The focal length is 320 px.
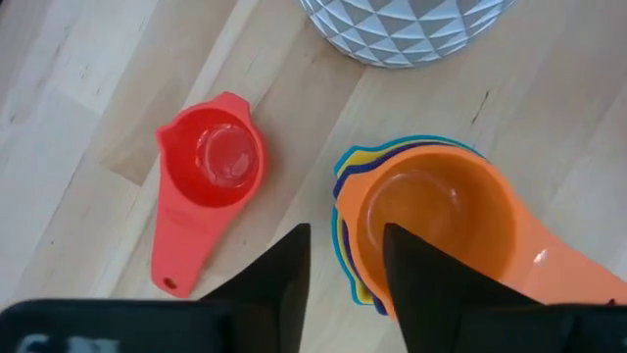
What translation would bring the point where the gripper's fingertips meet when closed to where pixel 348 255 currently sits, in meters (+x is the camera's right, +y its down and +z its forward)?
(0.004, 0.015, 0.034)

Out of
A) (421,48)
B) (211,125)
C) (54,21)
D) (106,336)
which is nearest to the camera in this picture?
(106,336)

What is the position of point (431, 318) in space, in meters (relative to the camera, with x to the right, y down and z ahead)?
(0.026, 0.031, 0.071)

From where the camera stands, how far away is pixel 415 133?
0.662 feet

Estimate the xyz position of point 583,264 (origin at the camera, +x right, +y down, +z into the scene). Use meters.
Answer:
(0.111, 0.035, 0.131)

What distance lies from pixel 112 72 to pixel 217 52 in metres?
0.08

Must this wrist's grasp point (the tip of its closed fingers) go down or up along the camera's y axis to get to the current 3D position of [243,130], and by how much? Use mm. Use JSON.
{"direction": "up", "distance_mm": 49}

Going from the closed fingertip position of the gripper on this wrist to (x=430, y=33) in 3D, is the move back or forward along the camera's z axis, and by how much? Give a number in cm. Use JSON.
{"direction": "forward", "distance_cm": 3.1}

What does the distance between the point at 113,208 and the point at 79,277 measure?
52 millimetres

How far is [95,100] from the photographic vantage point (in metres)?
0.22

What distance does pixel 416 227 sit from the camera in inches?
6.61

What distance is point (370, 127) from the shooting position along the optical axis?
0.664ft

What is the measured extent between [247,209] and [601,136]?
0.23 m

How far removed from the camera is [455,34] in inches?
5.77

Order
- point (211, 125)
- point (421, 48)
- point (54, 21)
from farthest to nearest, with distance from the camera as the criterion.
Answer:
point (54, 21)
point (211, 125)
point (421, 48)

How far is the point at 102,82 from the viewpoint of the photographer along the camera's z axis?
8.51 inches

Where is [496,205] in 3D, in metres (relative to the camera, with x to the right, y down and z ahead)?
(0.078, 0.011, 0.136)

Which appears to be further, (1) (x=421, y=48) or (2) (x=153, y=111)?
(2) (x=153, y=111)

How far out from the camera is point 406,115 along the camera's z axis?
20.1 cm

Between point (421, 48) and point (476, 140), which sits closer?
point (421, 48)

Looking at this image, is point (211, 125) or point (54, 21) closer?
point (211, 125)

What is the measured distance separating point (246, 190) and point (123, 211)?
0.09 meters

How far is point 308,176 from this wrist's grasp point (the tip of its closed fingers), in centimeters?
9.9

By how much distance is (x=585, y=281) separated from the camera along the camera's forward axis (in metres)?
0.13

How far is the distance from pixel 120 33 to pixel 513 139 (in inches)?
10.61

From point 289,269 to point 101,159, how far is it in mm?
204

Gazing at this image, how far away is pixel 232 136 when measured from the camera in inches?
7.80
